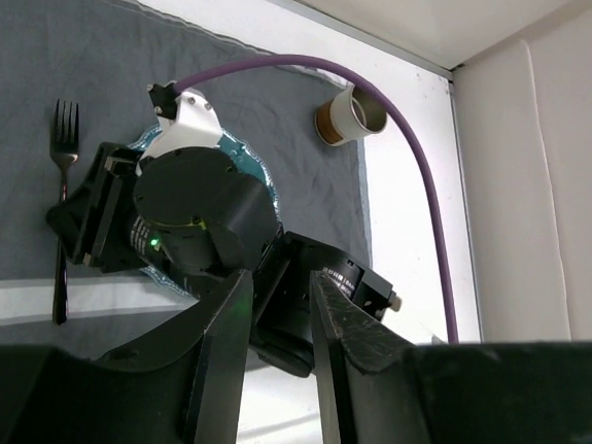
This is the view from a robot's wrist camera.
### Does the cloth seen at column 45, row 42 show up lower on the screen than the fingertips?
No.

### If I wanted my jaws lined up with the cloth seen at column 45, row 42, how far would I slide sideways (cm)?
Left 23.9 cm.

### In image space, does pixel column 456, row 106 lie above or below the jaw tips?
Above.

